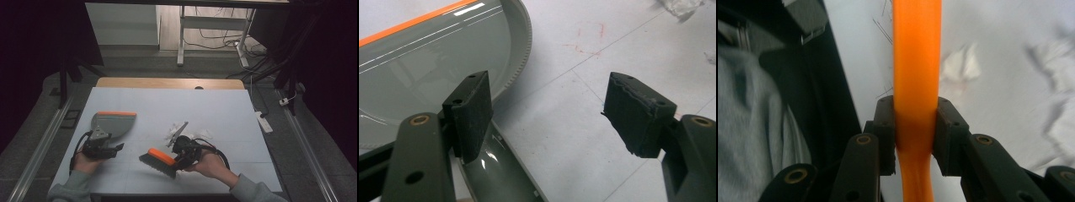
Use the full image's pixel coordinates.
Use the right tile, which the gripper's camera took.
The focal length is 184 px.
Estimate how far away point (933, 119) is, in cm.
9.1
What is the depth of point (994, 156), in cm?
6.2
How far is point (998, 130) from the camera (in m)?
0.165
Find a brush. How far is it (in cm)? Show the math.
Pixel: (916, 63)
Edge pixels: (893, 101), (937, 101)
Apparent size = 937 - 893 = 44 px
Physical size ~ 2.1 cm
Distance from the camera = focal length * physical size / apparent size = 184 * 2.1 / 44 = 8.8 cm
